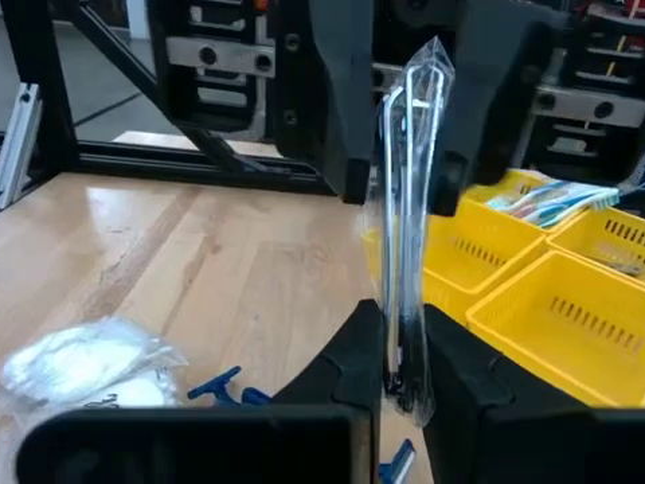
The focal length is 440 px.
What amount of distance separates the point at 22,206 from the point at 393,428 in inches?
18.05

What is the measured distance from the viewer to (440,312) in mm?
96

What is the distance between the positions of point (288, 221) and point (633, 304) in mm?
347

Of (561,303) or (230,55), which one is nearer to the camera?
(230,55)

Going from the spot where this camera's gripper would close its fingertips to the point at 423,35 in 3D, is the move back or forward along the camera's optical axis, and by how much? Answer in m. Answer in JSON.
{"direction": "forward", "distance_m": 0.044}

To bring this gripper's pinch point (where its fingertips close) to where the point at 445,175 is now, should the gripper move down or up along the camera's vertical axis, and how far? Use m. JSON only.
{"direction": "up", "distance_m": 0.034}

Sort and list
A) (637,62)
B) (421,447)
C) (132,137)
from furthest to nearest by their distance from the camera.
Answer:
(132,137) → (421,447) → (637,62)

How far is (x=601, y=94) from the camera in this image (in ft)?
0.476

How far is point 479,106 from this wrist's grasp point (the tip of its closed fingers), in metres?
0.061

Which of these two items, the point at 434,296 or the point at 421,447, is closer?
the point at 421,447

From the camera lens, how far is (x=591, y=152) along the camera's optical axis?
0.161 metres

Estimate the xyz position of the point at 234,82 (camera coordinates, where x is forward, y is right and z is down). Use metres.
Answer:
(0.169, -0.034, -0.061)

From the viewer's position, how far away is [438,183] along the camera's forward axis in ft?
0.329

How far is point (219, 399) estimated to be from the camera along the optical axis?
27.9cm

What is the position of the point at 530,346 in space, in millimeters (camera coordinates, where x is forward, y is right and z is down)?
(349, 173, 87)

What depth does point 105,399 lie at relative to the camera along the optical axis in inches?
9.82

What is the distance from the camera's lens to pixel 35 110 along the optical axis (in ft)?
1.707

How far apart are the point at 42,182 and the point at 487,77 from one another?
0.574 metres

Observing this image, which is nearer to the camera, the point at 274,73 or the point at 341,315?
the point at 274,73

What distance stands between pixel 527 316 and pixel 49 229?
47.2cm

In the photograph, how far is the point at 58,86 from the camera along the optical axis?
1.735 feet

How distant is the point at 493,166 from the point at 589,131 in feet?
0.133

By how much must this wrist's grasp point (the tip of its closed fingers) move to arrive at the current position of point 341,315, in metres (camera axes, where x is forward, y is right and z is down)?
(0.260, -0.001, 0.043)

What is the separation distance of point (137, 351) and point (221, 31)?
0.674 ft

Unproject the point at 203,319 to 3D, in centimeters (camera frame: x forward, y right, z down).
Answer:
(35.3, -9.4, 6.2)

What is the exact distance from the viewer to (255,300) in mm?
377

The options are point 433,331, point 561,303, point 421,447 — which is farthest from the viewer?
point 561,303
